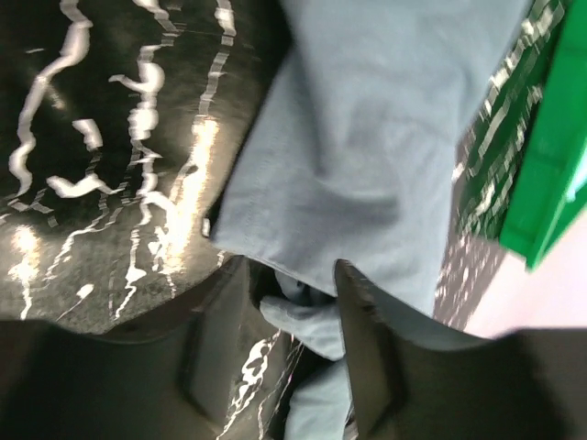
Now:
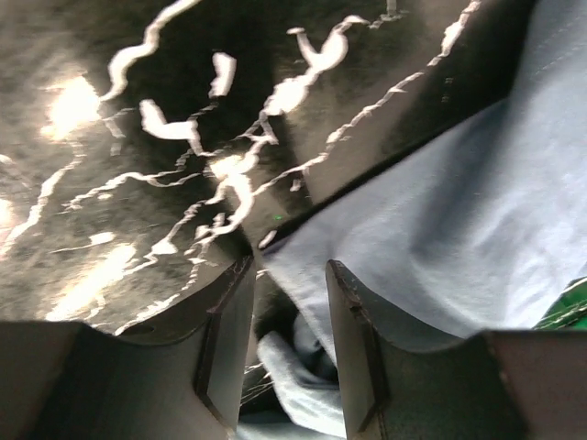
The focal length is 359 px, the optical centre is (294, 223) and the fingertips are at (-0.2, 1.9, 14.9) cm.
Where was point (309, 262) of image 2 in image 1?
[246, 226]
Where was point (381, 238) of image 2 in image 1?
[288, 179]
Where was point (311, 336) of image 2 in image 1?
[291, 280]
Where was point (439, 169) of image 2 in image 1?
[292, 106]
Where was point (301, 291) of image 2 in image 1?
[256, 250]
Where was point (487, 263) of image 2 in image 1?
[359, 150]
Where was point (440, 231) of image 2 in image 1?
[319, 148]
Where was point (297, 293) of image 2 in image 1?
[255, 253]
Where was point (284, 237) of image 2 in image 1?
[217, 218]
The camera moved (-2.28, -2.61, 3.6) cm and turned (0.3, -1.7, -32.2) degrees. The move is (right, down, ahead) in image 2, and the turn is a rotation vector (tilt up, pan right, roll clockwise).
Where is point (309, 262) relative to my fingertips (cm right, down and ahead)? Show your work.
In image 1: (246, 226)
Lens distortion: small
With the camera's turn undone = (246, 226) rotated by (-0.3, 1.7, 32.2) degrees = (262, 205)
Shift in y = 205 − 262 = -57 px
Pixels from centre = 205 − 223 = -18 px
Depth = (focal length × move down − pixels from centre × move ahead) ÷ shift = (359 × (-2.61) − (-18) × 3.6) ÷ (-57) = (-936.99 − (-64.8)) ÷ (-57) = -872.19 ÷ (-57) = 15.3 cm
Right of the camera = (x − centre x) × depth ÷ focal length = (309 − 294) × 15.3 ÷ 359 = 0.6 cm
Down from the camera = (y − centre y) × depth ÷ focal length = (262 − 223) × 15.3 ÷ 359 = 1.7 cm
From the fingertips = (right, down, depth) − fingertips = (0.6, 1.7, 15.3) − (-0.2, 1.9, 14.9) = (0.8, -0.2, 0.4) cm
Is that point where the fingertips would close? yes
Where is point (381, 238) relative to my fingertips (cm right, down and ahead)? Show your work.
In image 1: (288, 179)
Lens distortion: small
With the camera's turn undone = (288, 179) rotated by (-0.3, 1.7, 32.2) degrees = (322, 187)
Shift in x = 322 − 381 = -59 px
Pixels from centre = 322 − 294 = 28 px
Depth = (focal length × move right − pixels from centre × move ahead) ÷ shift = (359 × (-2.28) − 28 × 3.6) ÷ (-59) = (-818.52 − 100.8) ÷ (-59) = -919.32 ÷ (-59) = 15.6 cm
Right of the camera = (x − centre x) × depth ÷ focal length = (381 − 294) × 15.6 ÷ 359 = 3.8 cm
Down from the camera = (y − centre y) × depth ÷ focal length = (238 − 223) × 15.6 ÷ 359 = 0.7 cm
From the fingertips = (right, down, depth) − fingertips = (3.8, 0.7, 15.6) − (-0.2, 1.9, 14.9) = (4.0, -1.2, 0.7) cm
Is that point where the fingertips would close? maybe
